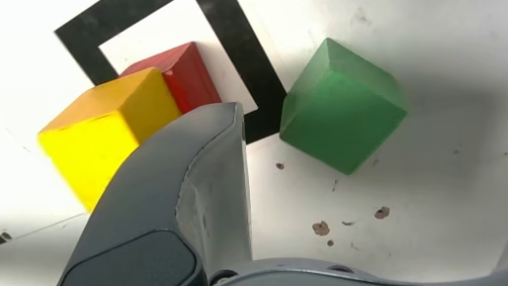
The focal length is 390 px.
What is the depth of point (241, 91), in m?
0.211
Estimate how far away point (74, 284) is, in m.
0.069
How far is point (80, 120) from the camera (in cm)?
13.9
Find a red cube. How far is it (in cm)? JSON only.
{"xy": [180, 64], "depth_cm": 17.6}
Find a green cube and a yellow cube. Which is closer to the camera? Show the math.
Green cube: pixel (345, 104), depth ≈ 16.0 cm
Yellow cube: pixel (113, 119), depth ≈ 13.4 cm
Compare the depths: 13.4 < 16.0
Closer: yellow cube
